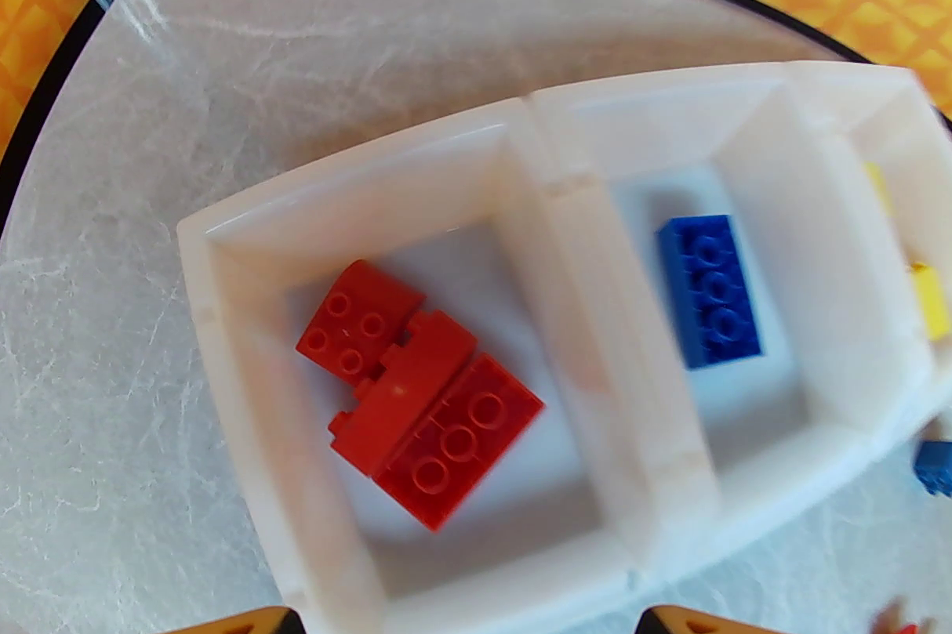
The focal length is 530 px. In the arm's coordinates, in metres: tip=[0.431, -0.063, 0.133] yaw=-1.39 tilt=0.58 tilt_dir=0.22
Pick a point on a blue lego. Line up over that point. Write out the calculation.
Blue lego: at (715, 321)
Spot straight below the gripper: (436, 518)
Gap right in the image ≈ 0.116 m
Gap up in the image ≈ 0.075 m
Image right, in the arm's axes = (cos(yaw), sin(yaw)) = (cos(-1.39), sin(-1.39)) = (0.180, -0.984)
Image up, in the arm's axes = (-sin(yaw), cos(yaw)) = (0.984, 0.180)
Move = gap right × image right + gap up × image up = 0.116 × (0.180, -0.984) + 0.075 × (0.984, 0.180) = (0.095, -0.101) m
New position = tip + move = (0.431, -0.063) + (0.095, -0.101) = (0.526, -0.164) m
Length of the move = √(0.095² + (-0.101)²) = 0.139 m
Lined up already (within 0.02 m)? 0.139 ≥ 0.02, so no
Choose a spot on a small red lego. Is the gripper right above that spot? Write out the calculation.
Small red lego: at (367, 307)
Spot straight below the gripper: (436, 518)
Gap right in the image ≈ -0.027 m
Gap up in the image ≈ 0.080 m
Image right, in the arm's axes = (cos(yaw), sin(yaw)) = (cos(-1.39), sin(-1.39)) = (0.180, -0.984)
Image up, in the arm's axes = (-sin(yaw), cos(yaw)) = (0.984, 0.180)
Move = gap right × image right + gap up × image up = -0.027 × (0.180, -0.984) + 0.080 × (0.984, 0.180) = (0.074, 0.041) m
New position = tip + move = (0.431, -0.063) + (0.074, 0.041) = (0.505, -0.022) m
Length of the move = √(0.074² + 0.041²) = 0.085 m
Lined up (within 0.02 m)? 0.085 ≥ 0.02, so no
